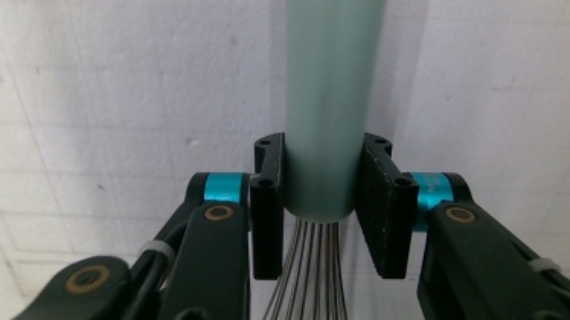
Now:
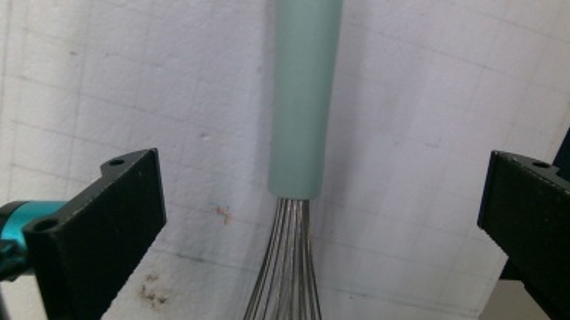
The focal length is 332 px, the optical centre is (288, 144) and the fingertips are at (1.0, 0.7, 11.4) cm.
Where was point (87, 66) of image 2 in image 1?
[22, 89]
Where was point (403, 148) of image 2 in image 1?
[458, 100]
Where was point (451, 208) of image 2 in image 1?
[536, 163]
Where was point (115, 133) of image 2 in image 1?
[88, 159]
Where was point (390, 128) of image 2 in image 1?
[439, 80]
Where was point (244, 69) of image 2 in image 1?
[214, 45]
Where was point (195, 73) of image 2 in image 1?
[153, 67]
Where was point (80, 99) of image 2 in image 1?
[33, 130]
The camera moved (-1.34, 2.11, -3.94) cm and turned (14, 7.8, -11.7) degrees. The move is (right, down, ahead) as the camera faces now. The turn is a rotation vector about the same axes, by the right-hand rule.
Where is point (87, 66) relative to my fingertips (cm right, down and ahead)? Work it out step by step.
In image 1: (22, 89)
Lens distortion: small
Corrected for the turn = (22, 89) rotated by (-14, -7.8, 11.7) degrees = (-40, 106)
Disparity in x = -40 - 87 = -127 px
Pixels from centre = -40 - 288 = -328 px
Depth = (focal length · move right - pixels from centre · move ahead) / disparity = (332 · (-1.34) - (-328) · (-3.94)) / (-127) = (-444.88 - 1292.32) / (-127) = -1737.2 / (-127) = 13.7 cm
Right of the camera = (x - centre x) · depth / focal length = (87 - 288) · 13.7 / 332 = -8.3 cm
Down from the camera = (y - centre y) · depth / focal length = (66 - 144) · 13.7 / 332 = -3.2 cm
Offset = (right, down, depth) - fingertips = (-8.3, -3.2, 13.7) - (1.0, 0.7, 11.4) = (-9.3, -3.9, 2.3) cm
Is that point where the fingertips would close? no
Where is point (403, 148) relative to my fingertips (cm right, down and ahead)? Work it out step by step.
In image 1: (458, 100)
Lens distortion: small
Corrected for the turn = (458, 100) rotated by (-14, -7.8, 11.7) degrees = (403, 211)
Disparity in y = 211 - 148 = 63 px
Pixels from centre = 211 - 144 = 67 px
Depth = (focal length · move down - pixels from centre · move ahead) / disparity = (332 · 2.11 - 67 · (-3.94)) / 63 = (700.52 - (-263.98)) / 63 = 964.5 / 63 = 15.3 cm
Right of the camera = (x - centre x) · depth / focal length = (403 - 288) · 15.3 / 332 = 5.3 cm
Down from the camera = (y - centre y) · depth / focal length = (148 - 144) · 15.3 / 332 = 0.2 cm
Offset = (right, down, depth) - fingertips = (5.3, 0.2, 15.3) - (1.0, 0.7, 11.4) = (4.3, -0.5, 3.9) cm
Is that point where the fingertips would close? no
